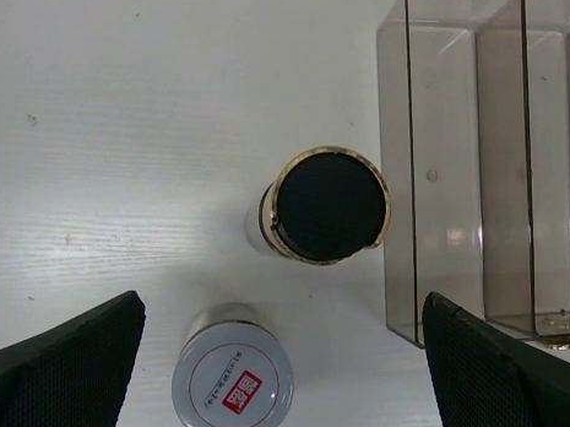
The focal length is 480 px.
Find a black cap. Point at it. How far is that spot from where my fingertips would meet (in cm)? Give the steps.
Where the fingertips would meet: pixel (279, 299), depth ≈ 14.9 cm
Black cap: pixel (332, 210), depth ≈ 16.9 cm
Ahead = object depth − fingertip depth = 16.9 − 14.9 = 2.0 cm
Right of the fingertips ≈ 1.8 cm
Down from the fingertips ≈ -2.9 cm
Distance = √(ahead² + right² + down²) = √(2.0² + 1.8² + (-2.9)²) = 4.0 cm
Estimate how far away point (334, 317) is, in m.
0.345
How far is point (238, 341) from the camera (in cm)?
24.0
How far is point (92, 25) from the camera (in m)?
0.319
